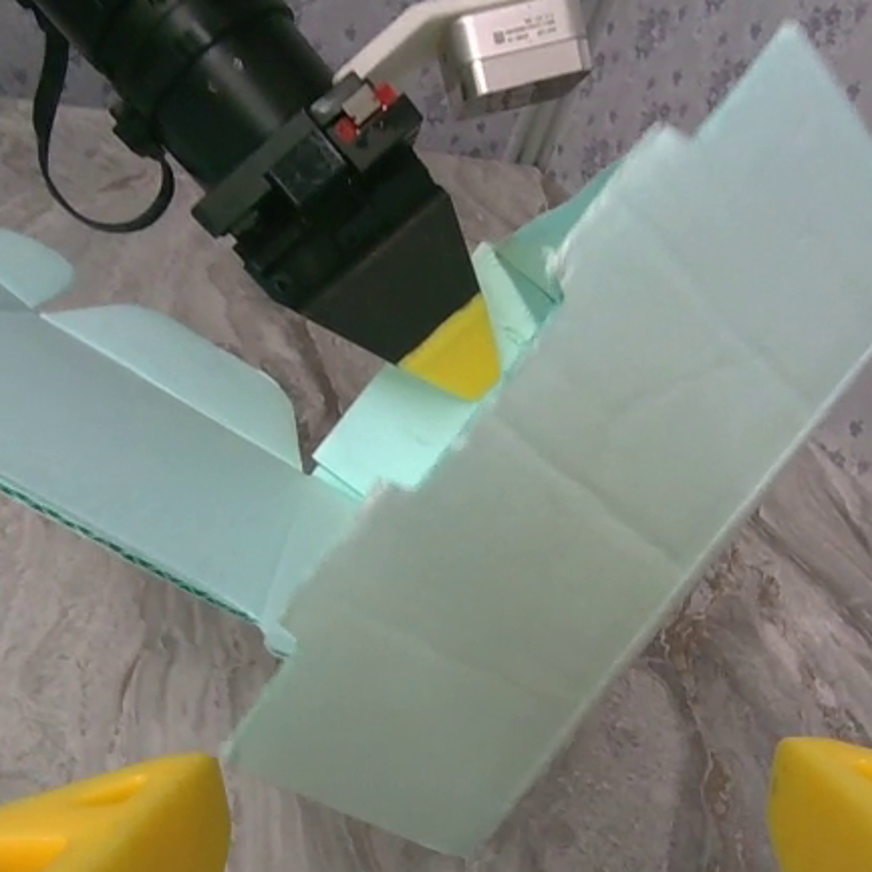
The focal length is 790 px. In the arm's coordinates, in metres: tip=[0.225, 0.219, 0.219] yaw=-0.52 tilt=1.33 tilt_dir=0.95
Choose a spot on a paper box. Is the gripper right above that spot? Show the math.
Paper box: at (617, 504)
Going straight down, the gripper lands at: (480, 803)
Gap right in the picture ≈ 0.004 m
Gap up in the picture ≈ 0.021 m
Picture right, in the arm's axes = (cos(yaw), sin(yaw)) = (cos(-0.52), sin(-0.52)) = (0.868, -0.497)
Picture up, in the arm's axes = (-sin(yaw), cos(yaw)) = (0.497, 0.868)
Move = gap right × picture right + gap up × picture up = 0.004 × (0.868, -0.497) + 0.021 × (0.497, 0.868) = (0.014, 0.016) m
Goal = tip + move = (0.225, 0.219) + (0.014, 0.016) = (0.239, 0.235) m
Distance to move = √(0.014² + 0.016²) = 0.021 m
Lined up (within 0.02 m)? 0.021 ≥ 0.02, so no
